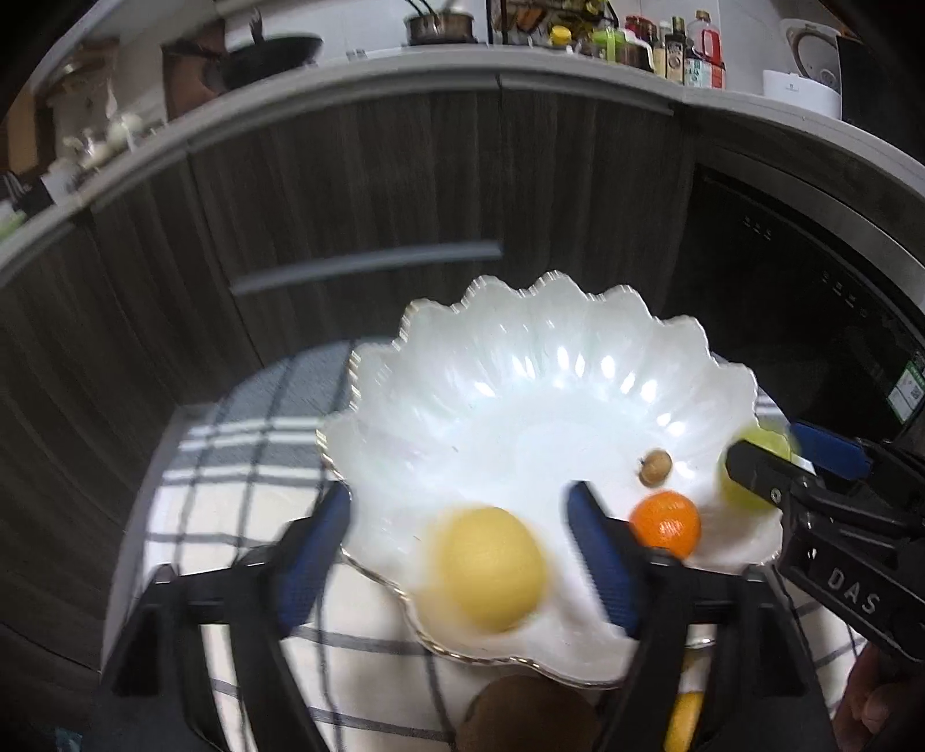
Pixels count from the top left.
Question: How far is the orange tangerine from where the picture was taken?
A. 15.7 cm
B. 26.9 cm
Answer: A

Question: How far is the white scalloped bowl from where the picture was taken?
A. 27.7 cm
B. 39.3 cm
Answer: A

